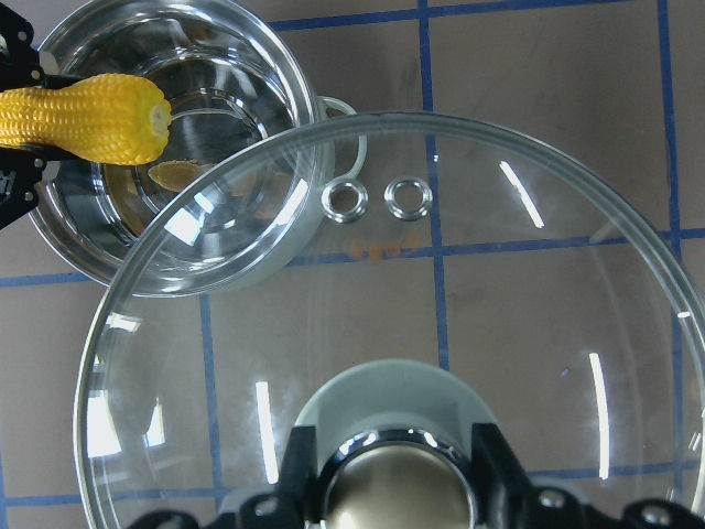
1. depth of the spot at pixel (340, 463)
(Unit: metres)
0.133
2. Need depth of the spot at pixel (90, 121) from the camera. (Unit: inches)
11.5
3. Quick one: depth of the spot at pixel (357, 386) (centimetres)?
15.4
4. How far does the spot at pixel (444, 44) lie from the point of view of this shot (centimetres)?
50.2
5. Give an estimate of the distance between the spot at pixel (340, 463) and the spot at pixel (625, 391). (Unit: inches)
16.7
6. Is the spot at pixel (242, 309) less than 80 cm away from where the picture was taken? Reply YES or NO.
YES
